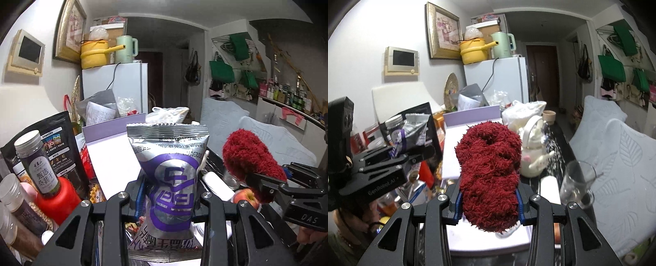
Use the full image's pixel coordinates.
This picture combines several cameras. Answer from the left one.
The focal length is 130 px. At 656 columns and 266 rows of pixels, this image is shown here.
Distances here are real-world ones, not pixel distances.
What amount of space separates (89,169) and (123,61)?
31.87 inches

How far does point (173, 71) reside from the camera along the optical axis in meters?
3.047

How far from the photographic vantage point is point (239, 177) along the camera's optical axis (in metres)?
0.121

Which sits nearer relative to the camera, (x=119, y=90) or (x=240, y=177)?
(x=240, y=177)

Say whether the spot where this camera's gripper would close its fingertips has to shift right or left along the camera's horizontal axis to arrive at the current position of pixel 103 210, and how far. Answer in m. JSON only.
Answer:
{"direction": "left", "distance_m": 0.039}

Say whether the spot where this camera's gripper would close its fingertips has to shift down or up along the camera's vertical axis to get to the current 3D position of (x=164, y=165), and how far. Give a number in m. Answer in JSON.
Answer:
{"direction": "up", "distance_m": 0.018}

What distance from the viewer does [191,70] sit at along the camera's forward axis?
1.956m

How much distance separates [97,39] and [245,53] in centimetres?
223.9

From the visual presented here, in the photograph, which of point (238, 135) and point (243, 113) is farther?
point (243, 113)

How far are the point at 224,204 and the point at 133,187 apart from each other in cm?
6.5

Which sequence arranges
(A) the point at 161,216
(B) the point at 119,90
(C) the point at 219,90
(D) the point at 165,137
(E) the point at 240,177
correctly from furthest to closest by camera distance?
(C) the point at 219,90, (B) the point at 119,90, (E) the point at 240,177, (D) the point at 165,137, (A) the point at 161,216

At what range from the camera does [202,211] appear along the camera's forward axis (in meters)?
0.066

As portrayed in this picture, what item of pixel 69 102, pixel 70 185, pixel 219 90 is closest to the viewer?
pixel 70 185

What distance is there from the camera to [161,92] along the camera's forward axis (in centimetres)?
371.0

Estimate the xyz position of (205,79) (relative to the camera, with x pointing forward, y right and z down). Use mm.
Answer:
(1712, 645, -905)

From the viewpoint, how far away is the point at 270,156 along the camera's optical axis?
106 mm

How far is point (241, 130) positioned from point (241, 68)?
253.6 centimetres

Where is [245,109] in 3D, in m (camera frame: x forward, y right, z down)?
(1.829, 1.441, -0.519)

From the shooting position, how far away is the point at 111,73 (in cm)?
76.6

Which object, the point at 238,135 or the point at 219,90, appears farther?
the point at 219,90

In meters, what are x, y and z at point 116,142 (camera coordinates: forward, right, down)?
(0.373, -0.146, 0.013)

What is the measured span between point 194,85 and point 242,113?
167.1 centimetres

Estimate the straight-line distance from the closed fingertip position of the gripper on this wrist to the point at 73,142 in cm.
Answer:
26.5

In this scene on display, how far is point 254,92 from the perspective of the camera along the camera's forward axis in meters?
1.882

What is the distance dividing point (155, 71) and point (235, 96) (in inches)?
95.63

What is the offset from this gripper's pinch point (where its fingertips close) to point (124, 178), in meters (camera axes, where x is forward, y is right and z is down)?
(0.174, -0.101, 0.069)

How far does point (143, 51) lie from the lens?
3.017 metres
